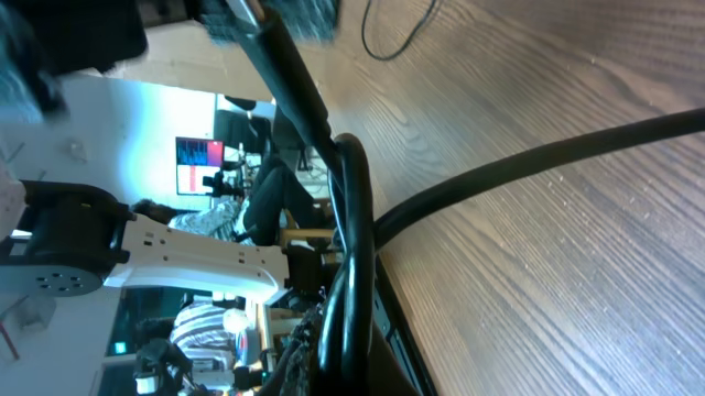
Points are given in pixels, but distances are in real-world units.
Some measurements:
Prompt: What's the spatial distance between the spot at pixel (411, 293) and the spot at pixel (120, 370)? Round it.
Response: 175 inches

Prompt: what depth is the spot at pixel (383, 310) at
Round it.
Response: 20 inches

Prompt: For the spot at pixel (120, 370) and the spot at pixel (465, 65), whose distance to the camera is larger?
Response: the spot at pixel (120, 370)

Prompt: How far does the spot at pixel (411, 293) lie from the point of view of this shot? Round it.
Response: 19 inches

Prompt: What's the distance from my viewpoint to the spot at pixel (436, 145)? Round it.
Response: 17 inches

